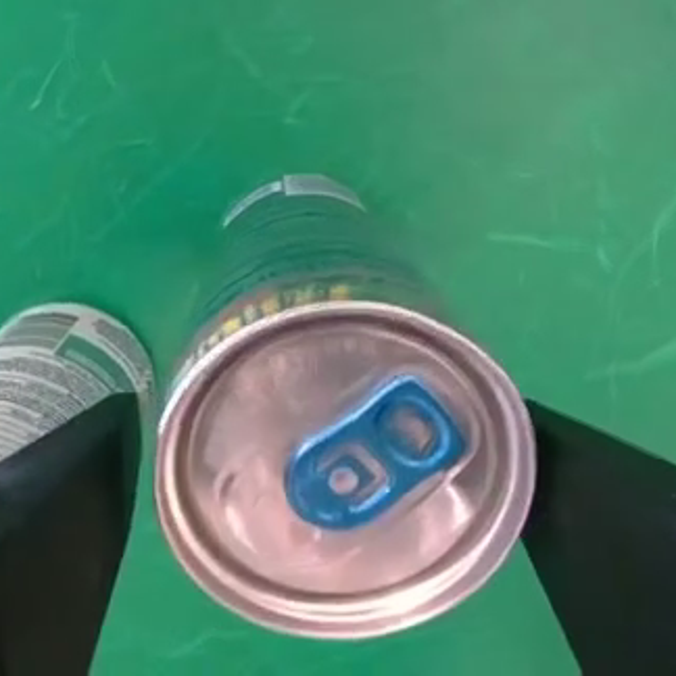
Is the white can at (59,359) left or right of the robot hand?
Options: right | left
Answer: left
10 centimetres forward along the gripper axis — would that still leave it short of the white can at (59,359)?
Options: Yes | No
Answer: No
